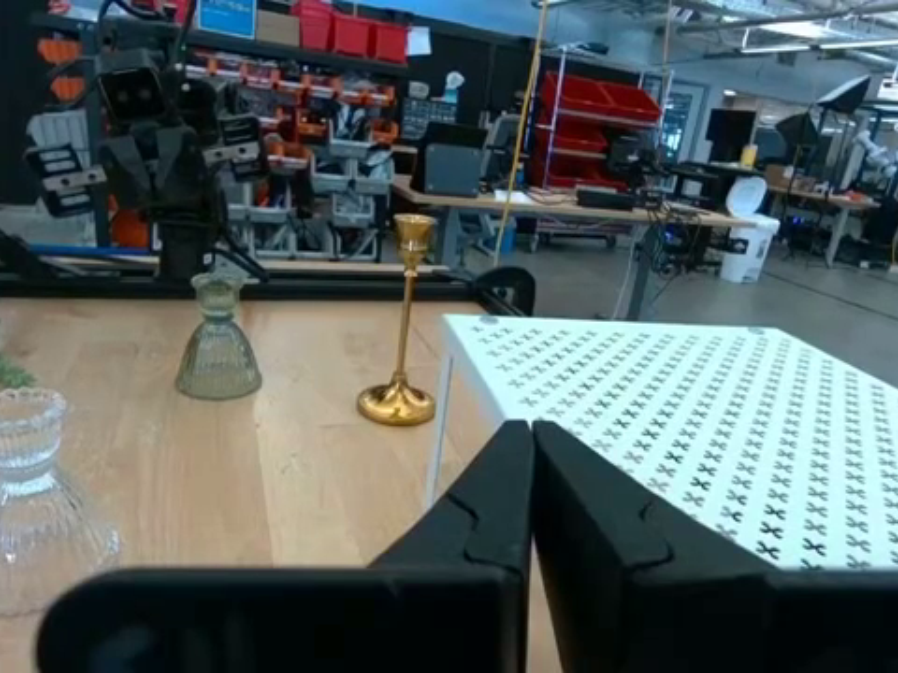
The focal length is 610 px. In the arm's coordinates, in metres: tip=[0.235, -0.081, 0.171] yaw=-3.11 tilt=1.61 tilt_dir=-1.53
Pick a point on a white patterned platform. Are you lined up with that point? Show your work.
White patterned platform: at (814, 464)
Spot straight below the gripper: below the image
Offset right in the image ≈ 0.123 m
Offset up in the image ≈ 0.099 m
Image right, in the arm's axes = (cos(yaw), sin(yaw)) = (cos(-3.11), sin(-3.11)) = (-1.000, -0.032)
Image up, in the arm's axes = (-sin(yaw), cos(yaw)) = (0.032, -1.000)
Move = offset right * image right + offset up * image up = 0.123 * (-1.000, -0.032) + 0.099 * (0.032, -1.000) = (-0.120, -0.103) m
Goal = tip + move = (0.235, -0.081) + (-0.120, -0.103) = (0.115, -0.184) m
Length of the move = sqrt((-0.120)^2 + (-0.103)^2) = 0.158 m
Lined up (within 0.02 m)? 0.158 >= 0.02, so no
